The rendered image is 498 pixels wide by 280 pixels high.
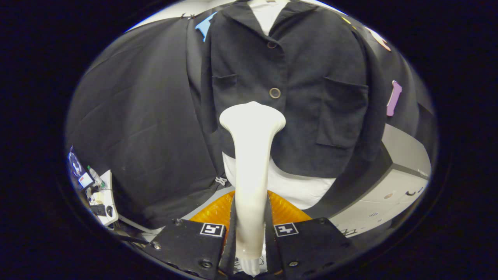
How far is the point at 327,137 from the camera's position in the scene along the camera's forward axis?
0.209 meters

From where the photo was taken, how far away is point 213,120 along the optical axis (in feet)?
1.187

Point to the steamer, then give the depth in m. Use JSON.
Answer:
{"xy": [251, 163], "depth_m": 0.126}

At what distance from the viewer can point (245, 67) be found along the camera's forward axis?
0.709 ft

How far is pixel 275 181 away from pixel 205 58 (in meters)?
0.438

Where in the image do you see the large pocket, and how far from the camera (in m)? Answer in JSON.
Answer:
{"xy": [342, 112], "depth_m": 0.180}

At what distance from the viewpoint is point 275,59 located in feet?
0.607

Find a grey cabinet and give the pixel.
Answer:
(400,171)

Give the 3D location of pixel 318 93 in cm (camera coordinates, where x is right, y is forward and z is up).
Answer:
(12.1, 18.9, 10.1)

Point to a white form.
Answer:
[300, 191]

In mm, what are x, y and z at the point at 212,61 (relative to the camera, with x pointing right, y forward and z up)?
(-109, 254, 247)

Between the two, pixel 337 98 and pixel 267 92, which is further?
pixel 267 92

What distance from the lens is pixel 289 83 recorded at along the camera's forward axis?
201mm

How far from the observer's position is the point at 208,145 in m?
1.121

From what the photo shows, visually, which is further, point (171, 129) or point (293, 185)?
point (171, 129)

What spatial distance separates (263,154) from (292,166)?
0.156 meters

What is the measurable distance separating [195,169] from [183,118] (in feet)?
1.814

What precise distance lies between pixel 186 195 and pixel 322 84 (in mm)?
1511

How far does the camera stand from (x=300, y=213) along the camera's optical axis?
8.5cm

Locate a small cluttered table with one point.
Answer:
[101, 202]

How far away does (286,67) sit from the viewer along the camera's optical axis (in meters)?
0.185

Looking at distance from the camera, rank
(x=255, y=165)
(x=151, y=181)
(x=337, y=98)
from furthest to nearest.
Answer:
1. (x=151, y=181)
2. (x=337, y=98)
3. (x=255, y=165)

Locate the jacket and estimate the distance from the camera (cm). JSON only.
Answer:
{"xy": [287, 89], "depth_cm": 20.8}
